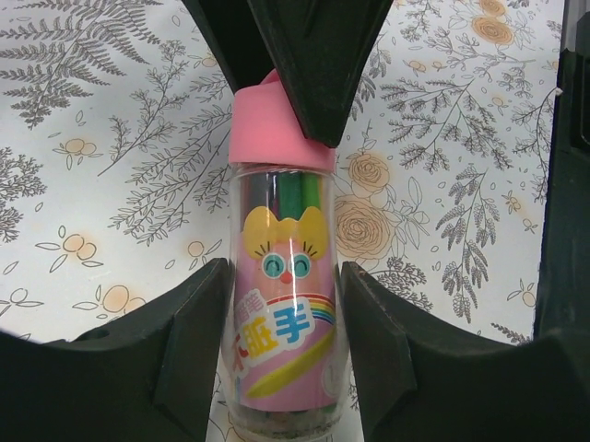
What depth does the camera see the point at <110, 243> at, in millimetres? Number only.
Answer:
178
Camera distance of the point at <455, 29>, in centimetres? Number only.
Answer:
31.7
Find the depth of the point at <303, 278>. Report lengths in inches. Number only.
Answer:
4.8
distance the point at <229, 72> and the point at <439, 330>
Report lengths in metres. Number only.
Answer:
0.130
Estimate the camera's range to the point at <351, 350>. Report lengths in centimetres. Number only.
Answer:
11.9
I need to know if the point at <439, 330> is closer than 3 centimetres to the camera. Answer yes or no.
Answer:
no
